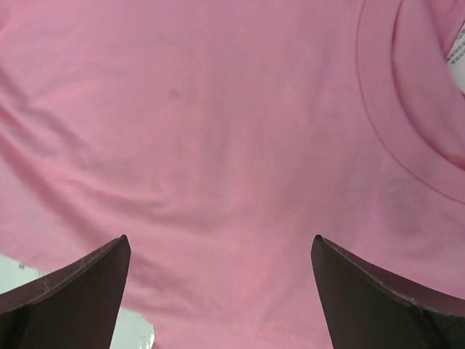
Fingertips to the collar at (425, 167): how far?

Distance is 5.0 inches.

